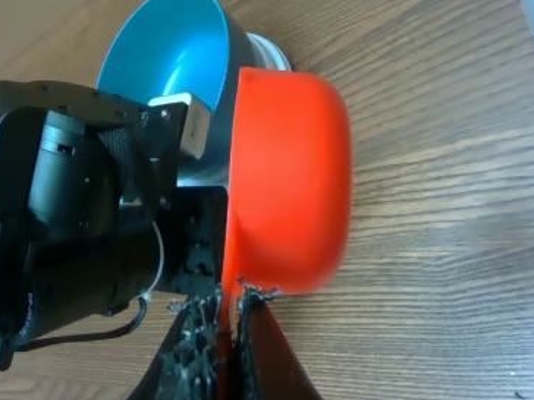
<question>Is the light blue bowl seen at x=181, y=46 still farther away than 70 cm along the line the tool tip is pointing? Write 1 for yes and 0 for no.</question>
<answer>0</answer>
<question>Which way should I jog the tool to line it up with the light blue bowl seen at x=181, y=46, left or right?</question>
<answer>left</answer>
